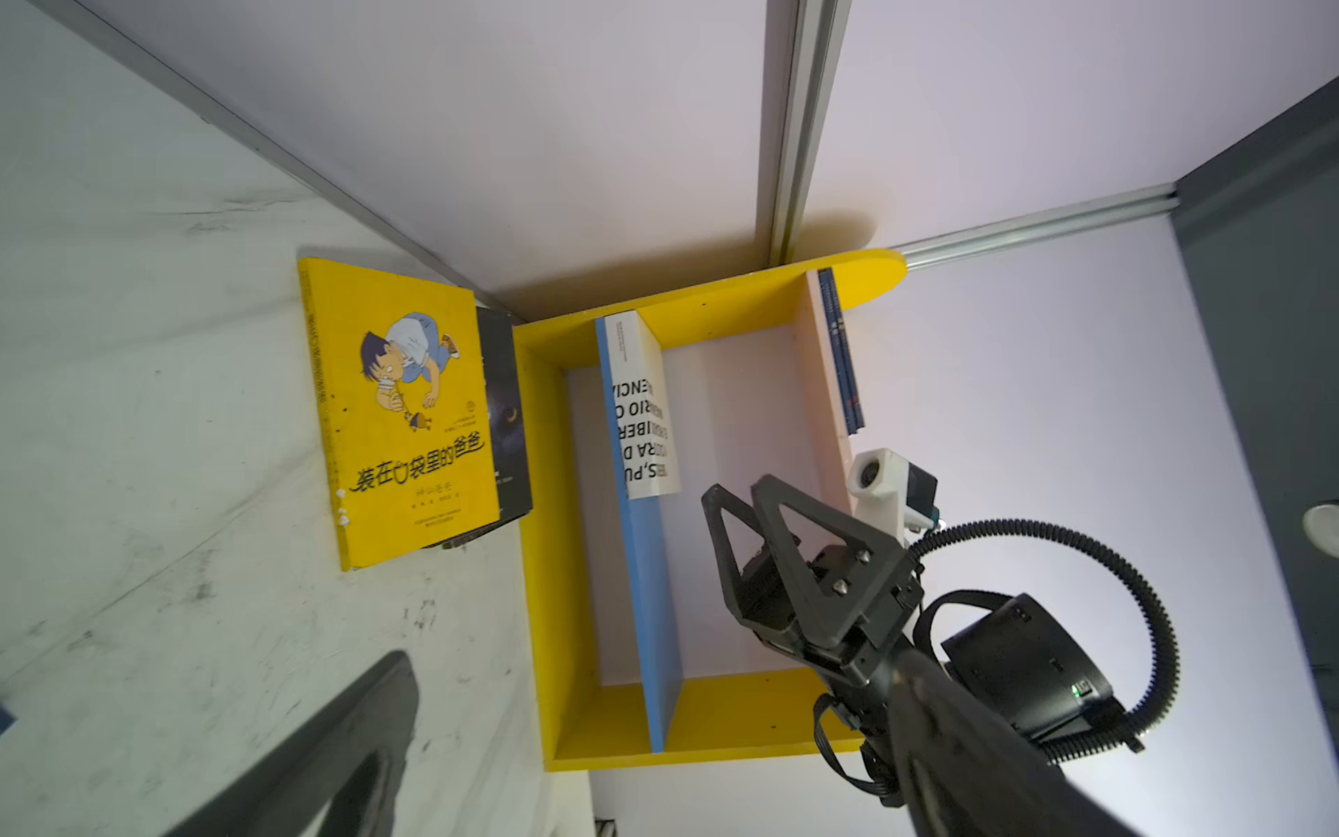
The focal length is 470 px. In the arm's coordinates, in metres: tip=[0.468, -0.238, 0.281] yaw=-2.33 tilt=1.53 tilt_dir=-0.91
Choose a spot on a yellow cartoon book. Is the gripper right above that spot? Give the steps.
Yellow cartoon book: pixel (392, 329)
Spot straight below the gripper: left of the image
Error right in the image ≈ 0.019 m
Error up in the image ≈ 0.304 m
Image right, in the arm's axes = (cos(yaw), sin(yaw)) = (cos(-2.33), sin(-2.33)) = (-0.688, -0.725)
Image up, in the arm's axes = (-sin(yaw), cos(yaw)) = (0.725, -0.688)
Move = error right × image right + error up × image up = 0.019 × (-0.688, -0.725) + 0.304 × (0.725, -0.688) = (0.207, -0.223) m
Goal = tip + move = (0.468, -0.238) + (0.207, -0.223) = (0.675, -0.461) m
Distance to move = √(0.207² + (-0.223)²) = 0.304 m
Lined up (within 0.02 m)? 0.304 ≥ 0.02, so no
